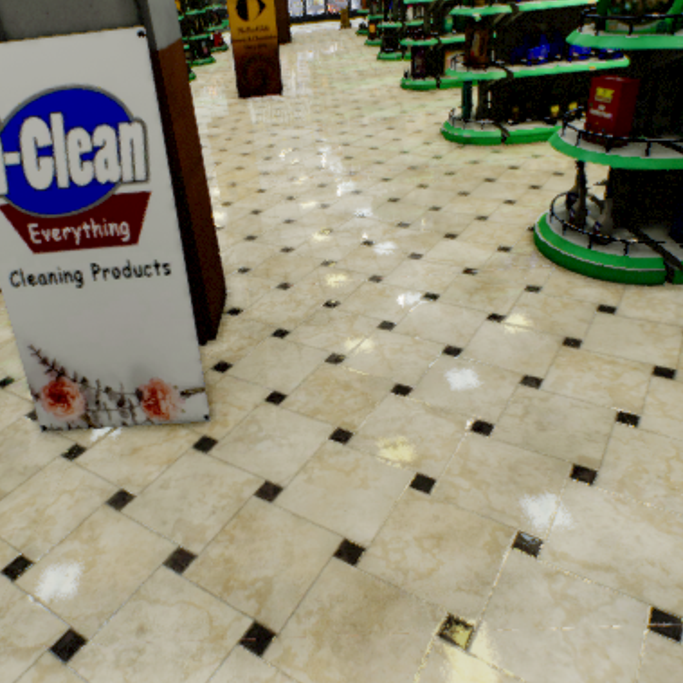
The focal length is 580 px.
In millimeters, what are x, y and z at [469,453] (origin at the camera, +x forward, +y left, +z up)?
(2504, -529, -474)

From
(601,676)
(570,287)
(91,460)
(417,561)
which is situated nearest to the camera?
(601,676)

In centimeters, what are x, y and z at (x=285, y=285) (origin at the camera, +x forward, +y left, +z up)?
(395, 40, 38)

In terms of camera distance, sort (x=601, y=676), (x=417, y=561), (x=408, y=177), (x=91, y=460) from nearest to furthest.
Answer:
(x=601, y=676), (x=417, y=561), (x=91, y=460), (x=408, y=177)

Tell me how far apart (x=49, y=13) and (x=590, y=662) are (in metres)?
3.16

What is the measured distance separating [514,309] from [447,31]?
7.67m

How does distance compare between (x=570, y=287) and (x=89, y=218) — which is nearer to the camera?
(x=89, y=218)

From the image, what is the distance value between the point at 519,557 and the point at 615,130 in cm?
264

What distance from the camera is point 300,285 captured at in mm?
3938

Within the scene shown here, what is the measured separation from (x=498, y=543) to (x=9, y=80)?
2.54 metres

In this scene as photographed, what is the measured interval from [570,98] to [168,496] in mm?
6141

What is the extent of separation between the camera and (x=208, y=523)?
2.23 meters

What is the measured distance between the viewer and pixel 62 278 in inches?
97.0

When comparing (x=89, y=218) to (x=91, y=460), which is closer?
(x=89, y=218)

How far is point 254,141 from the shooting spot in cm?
766

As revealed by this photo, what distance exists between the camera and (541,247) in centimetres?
411

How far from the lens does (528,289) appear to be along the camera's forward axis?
3708 mm

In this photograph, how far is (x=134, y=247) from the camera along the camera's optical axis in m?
2.43

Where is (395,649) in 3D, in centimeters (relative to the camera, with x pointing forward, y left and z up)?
(179, -16, -95)

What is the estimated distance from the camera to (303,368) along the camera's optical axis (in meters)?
3.09

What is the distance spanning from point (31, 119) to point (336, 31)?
22367 mm

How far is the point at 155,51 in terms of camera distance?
255 centimetres

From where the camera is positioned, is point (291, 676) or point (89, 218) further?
point (89, 218)
